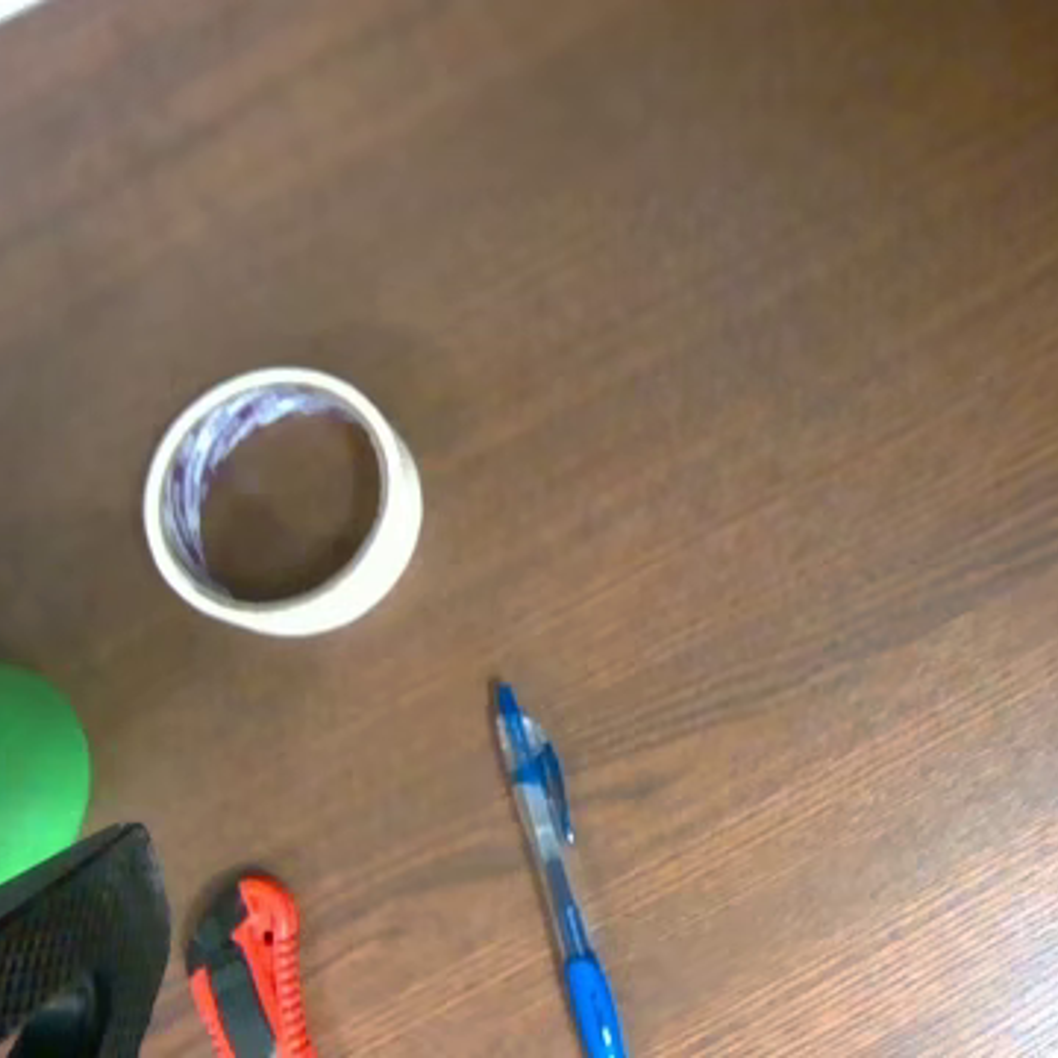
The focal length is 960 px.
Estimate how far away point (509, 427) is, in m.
0.349
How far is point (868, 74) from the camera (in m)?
0.376
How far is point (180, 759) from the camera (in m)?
0.327
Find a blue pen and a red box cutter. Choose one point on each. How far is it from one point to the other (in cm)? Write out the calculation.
Blue pen: at (533, 765), depth ≈ 31.3 cm
Red box cutter: at (239, 956), depth ≈ 30.0 cm
Difference across the image ≈ 10.8 cm
Depth difference = 31.3 - 30.0 = 1.3 cm
Total distance = sqrt(difference across the image^2 + depth difference^2) = sqrt(10.8^2 + 1.3^2) = 10.9 cm
